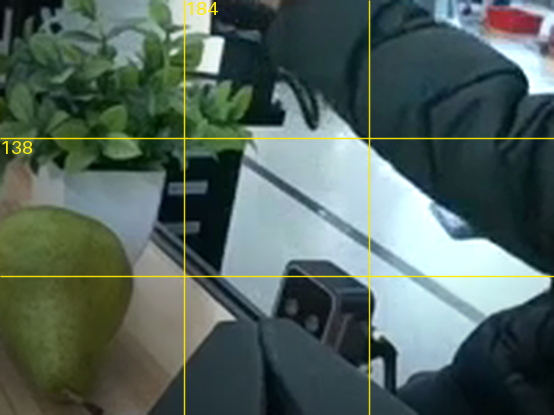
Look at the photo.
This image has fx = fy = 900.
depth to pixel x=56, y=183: 0.488 m
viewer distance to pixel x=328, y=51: 0.503 m
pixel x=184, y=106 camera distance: 0.498 m
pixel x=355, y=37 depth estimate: 0.499 m
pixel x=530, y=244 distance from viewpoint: 0.499 m
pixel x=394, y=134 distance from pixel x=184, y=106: 0.117 m
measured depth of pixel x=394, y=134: 0.504 m
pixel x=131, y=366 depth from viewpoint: 0.446 m
